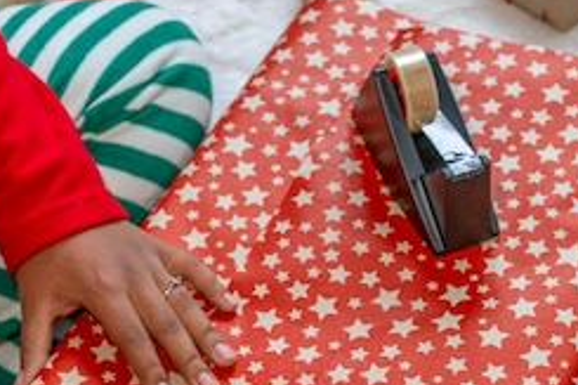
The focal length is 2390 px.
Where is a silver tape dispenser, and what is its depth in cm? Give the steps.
Position in the image: (425, 149)
Opposite edges: (385, 60), (468, 244)
Apparent size = sqrt((468 - 385)**2 + (244 - 60)**2) = 202 px
True size ~ 12.8 cm
Distance from the camera = focal length * true size / apparent size = 2390 * 12.8 / 202 = 151.4 cm
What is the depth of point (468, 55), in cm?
163.6
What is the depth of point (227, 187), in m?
1.59
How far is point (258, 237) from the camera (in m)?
1.56
